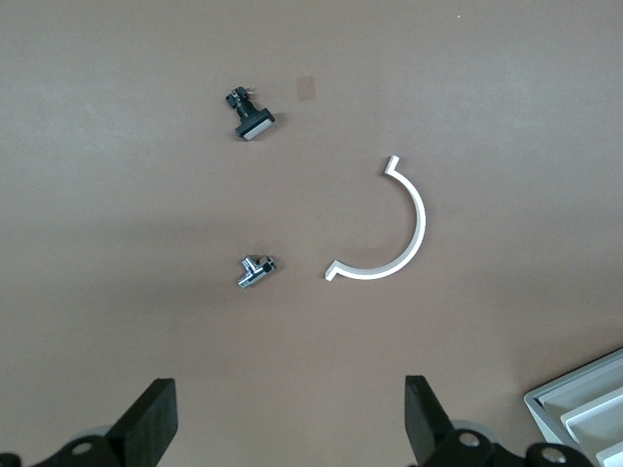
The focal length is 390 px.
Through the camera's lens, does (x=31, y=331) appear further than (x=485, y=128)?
Yes

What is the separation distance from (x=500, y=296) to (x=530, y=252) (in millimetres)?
77

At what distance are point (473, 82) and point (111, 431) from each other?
54.9 cm

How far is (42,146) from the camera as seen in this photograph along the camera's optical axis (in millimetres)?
548

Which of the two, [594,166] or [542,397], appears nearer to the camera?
[594,166]

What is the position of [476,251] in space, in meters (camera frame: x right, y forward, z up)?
(0.238, 0.555, -0.026)

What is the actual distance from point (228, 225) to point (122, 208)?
0.155 m

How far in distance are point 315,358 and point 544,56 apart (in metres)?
0.529

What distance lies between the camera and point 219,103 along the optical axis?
0.529 meters

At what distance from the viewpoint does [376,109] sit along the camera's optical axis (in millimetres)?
524

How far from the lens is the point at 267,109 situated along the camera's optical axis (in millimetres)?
529

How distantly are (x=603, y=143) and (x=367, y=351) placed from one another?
442mm

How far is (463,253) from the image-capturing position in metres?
0.556

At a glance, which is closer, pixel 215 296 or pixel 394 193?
pixel 394 193

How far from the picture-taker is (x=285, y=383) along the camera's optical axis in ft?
1.988

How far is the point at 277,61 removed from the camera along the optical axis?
0.517 meters

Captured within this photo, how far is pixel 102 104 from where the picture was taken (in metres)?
0.534

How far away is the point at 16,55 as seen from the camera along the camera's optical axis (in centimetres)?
52.6

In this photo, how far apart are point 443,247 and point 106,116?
19.93 inches

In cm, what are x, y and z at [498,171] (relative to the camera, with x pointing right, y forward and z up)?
(25.9, 53.3, 8.6)

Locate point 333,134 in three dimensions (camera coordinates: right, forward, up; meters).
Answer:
(0.030, 0.532, 0.135)
